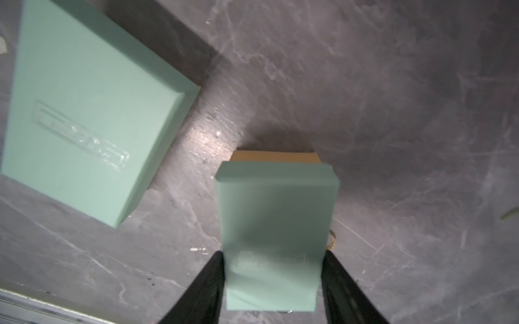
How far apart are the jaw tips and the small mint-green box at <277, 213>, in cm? Around 3.3 cm
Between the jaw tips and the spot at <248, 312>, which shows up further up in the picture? The jaw tips
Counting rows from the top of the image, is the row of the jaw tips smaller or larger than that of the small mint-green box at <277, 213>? Larger
